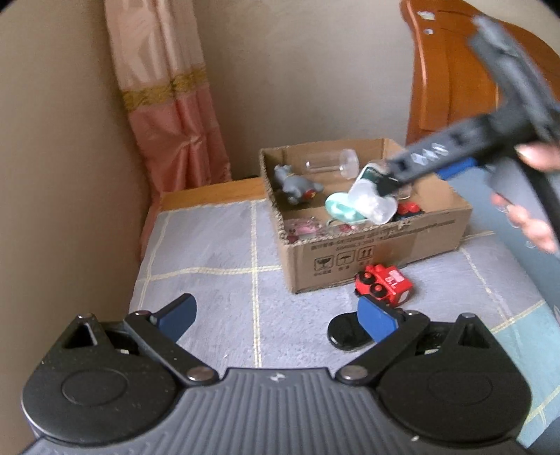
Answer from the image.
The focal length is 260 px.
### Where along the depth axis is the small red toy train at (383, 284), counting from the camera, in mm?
around 256 mm

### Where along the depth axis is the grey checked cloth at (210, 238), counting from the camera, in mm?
around 363 mm

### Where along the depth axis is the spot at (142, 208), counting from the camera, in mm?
around 688 mm

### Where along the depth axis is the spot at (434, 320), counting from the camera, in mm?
around 243 mm

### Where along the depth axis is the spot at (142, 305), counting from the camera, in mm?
around 285 mm

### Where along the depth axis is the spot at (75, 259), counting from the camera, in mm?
around 394 mm

